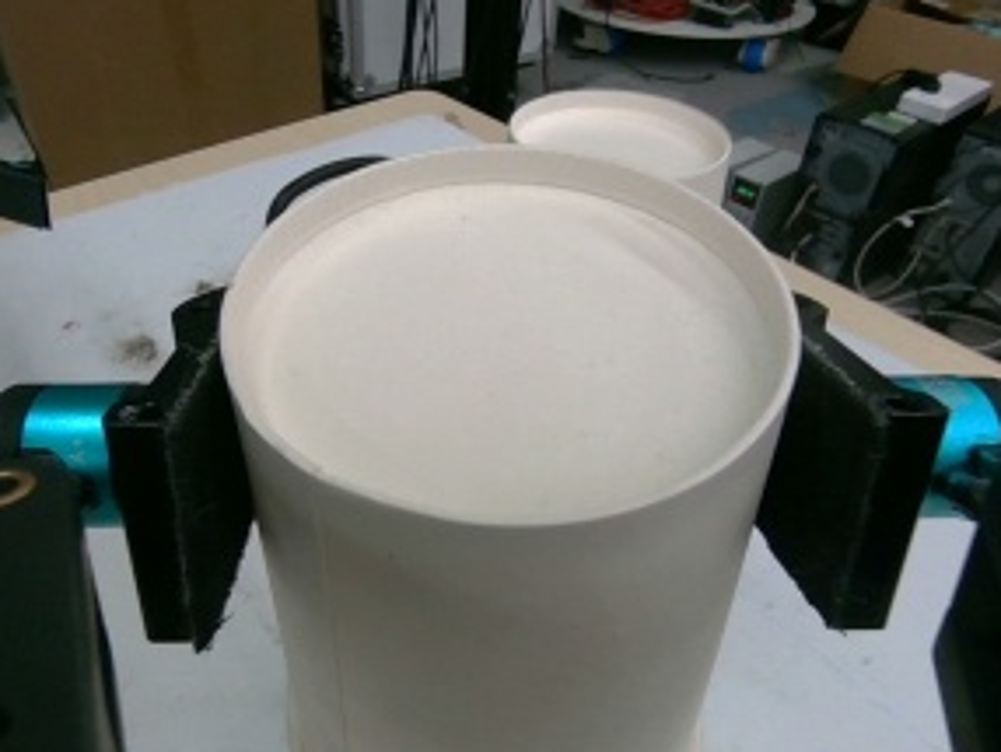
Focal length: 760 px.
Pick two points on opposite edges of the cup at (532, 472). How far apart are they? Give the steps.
Real size: about 5.4 cm
Endpoints: (250, 472), (764, 472)
Apparent size = 764 - 250 = 514 px
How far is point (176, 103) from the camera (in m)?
1.898
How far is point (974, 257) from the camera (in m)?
1.544
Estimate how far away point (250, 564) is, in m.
0.318
